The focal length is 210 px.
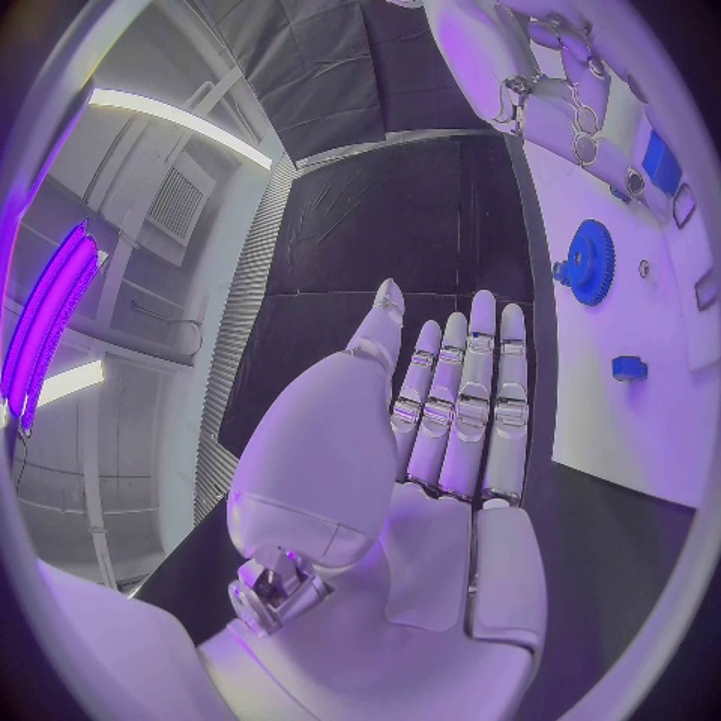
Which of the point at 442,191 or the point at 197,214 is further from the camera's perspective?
the point at 197,214

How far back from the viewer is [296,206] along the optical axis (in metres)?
1.042

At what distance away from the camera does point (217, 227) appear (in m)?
1.390

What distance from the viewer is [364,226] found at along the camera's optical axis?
0.819m

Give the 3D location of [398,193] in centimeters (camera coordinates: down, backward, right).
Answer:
(-62.0, -78.1, 15.6)

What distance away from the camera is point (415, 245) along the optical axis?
0.715 metres

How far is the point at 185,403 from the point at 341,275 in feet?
5.297

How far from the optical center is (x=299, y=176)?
1.105 m

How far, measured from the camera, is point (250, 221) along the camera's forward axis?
127.7cm

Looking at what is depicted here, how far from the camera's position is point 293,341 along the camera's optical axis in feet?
2.844

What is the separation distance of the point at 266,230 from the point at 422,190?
995 mm

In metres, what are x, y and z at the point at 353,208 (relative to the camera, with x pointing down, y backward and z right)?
(-0.602, -0.861, -0.050)

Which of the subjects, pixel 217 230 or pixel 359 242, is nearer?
pixel 359 242

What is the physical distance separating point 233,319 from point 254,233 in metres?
0.524

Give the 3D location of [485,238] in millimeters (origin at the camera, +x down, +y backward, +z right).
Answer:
(-373, -610, 447)

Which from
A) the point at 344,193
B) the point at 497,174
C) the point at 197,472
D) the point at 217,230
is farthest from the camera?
the point at 217,230

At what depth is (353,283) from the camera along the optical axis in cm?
79.4

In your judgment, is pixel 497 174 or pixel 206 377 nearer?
pixel 497 174

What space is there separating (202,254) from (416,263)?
6.034 ft

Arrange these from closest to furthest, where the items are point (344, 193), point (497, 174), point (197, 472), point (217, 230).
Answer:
1. point (497, 174)
2. point (344, 193)
3. point (197, 472)
4. point (217, 230)

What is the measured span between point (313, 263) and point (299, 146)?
0.733 meters

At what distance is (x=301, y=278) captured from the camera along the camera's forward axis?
3.007 feet

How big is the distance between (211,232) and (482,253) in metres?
2.073
